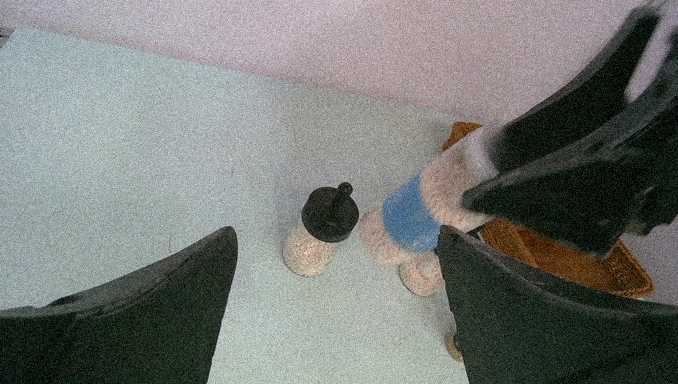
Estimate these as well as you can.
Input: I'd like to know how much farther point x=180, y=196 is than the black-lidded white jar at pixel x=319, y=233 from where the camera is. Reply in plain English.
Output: Point x=180, y=196 is more remote from the camera than the black-lidded white jar at pixel x=319, y=233 by 7.4 cm.
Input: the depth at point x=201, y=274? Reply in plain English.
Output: The camera depth at point x=201, y=274 is 10.9 cm.
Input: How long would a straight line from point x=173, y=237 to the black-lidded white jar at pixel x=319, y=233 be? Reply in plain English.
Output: The Euclidean distance from point x=173, y=237 to the black-lidded white jar at pixel x=319, y=233 measures 18.1 cm.
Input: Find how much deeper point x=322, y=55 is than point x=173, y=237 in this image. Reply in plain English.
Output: The distance from the camera to point x=322, y=55 exceeds that to point x=173, y=237 by 27.9 cm.
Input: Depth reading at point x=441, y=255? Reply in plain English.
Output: Seen from the camera, point x=441, y=255 lies at a depth of 14.4 cm.
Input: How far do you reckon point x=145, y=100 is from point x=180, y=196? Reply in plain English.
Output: Taking depth into account, point x=145, y=100 and point x=180, y=196 are 19.2 cm apart.
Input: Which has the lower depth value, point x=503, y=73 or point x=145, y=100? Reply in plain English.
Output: Comparing point x=503, y=73 with point x=145, y=100, the nearer to the camera is point x=145, y=100.
